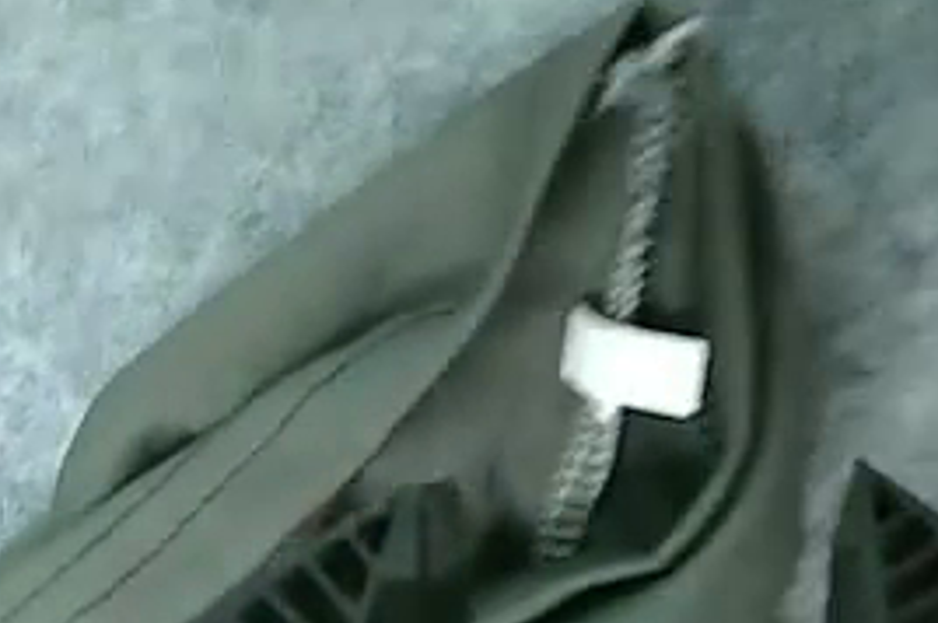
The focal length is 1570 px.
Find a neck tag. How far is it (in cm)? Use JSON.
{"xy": [635, 369], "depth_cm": 20.4}
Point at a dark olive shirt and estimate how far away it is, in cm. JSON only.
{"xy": [194, 512], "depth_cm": 21.5}
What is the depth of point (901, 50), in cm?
24.0
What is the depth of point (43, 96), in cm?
25.9
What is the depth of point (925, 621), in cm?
11.1
